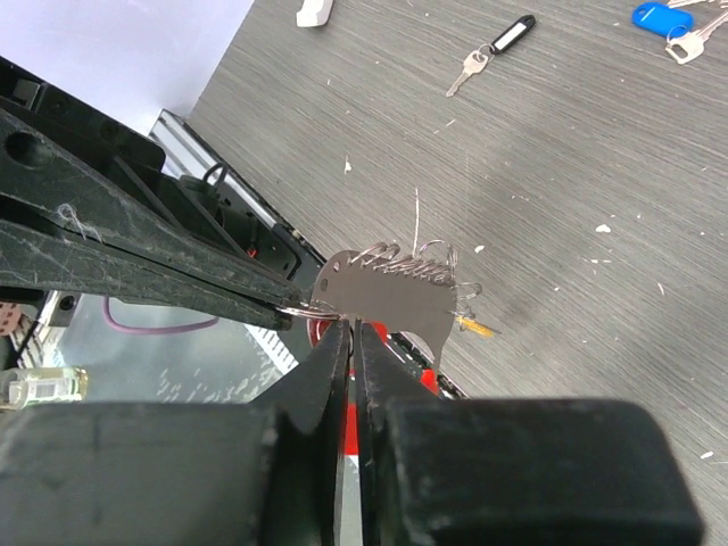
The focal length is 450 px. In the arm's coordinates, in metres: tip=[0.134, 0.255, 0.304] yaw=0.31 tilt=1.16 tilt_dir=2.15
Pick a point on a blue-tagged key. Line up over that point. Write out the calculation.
Blue-tagged key: at (676, 22)
Spot straight below the gripper: (435, 343)
Gap right in the picture: about 0.142 m
Gap up in the picture: about 0.265 m
Picture right, in the arm's axes = (cos(yaw), sin(yaw)) = (cos(0.31), sin(0.31)) = (0.952, 0.305)
Picture up, in the arm's axes = (-sin(yaw), cos(yaw)) = (-0.305, 0.952)
Move = gap right * picture right + gap up * picture up = 0.142 * (0.952, 0.305) + 0.265 * (-0.305, 0.952) = (0.054, 0.296) m
Goal = tip + move = (0.134, 0.255) + (0.054, 0.296) = (0.188, 0.551) m
Length of the move = sqrt(0.054^2 + 0.296^2) = 0.301 m
Lined up before the move (within 0.02 m)? 0.301 >= 0.02, so no
